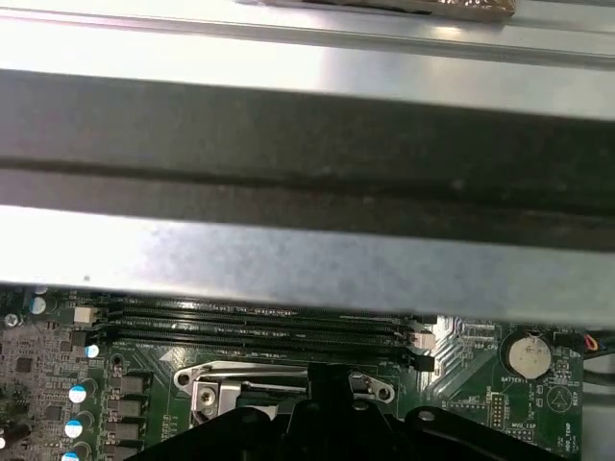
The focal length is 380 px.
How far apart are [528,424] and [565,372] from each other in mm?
31

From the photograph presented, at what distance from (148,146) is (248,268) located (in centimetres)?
1.4

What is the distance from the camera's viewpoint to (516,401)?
0.18 meters

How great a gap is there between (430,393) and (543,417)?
0.06 meters

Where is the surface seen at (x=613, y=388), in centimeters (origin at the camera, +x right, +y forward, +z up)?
(16.1, 19.6, -8.0)

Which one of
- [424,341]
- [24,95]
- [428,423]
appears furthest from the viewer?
[424,341]

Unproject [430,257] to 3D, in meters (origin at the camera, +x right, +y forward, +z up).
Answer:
(0.011, 0.034, -0.002)

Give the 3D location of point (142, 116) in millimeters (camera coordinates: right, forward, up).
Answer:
(-14, 33, 10)

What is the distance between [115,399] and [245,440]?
10.7cm

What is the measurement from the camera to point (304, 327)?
0.588 ft

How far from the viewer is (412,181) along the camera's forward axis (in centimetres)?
3.3

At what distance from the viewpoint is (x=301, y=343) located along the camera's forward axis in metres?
0.18

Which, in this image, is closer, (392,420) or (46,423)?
(392,420)

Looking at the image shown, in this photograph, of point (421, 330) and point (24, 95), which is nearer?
point (24, 95)

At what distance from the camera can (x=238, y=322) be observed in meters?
0.18

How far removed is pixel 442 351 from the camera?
0.18m

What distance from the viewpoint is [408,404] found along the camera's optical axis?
0.585 feet

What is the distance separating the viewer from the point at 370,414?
0.354 feet

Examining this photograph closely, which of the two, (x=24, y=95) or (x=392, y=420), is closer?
(x=24, y=95)

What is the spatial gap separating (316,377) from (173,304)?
0.259ft

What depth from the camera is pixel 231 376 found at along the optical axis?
0.17 meters

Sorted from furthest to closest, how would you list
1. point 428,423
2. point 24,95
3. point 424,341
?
point 424,341 → point 428,423 → point 24,95

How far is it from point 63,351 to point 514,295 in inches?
7.87
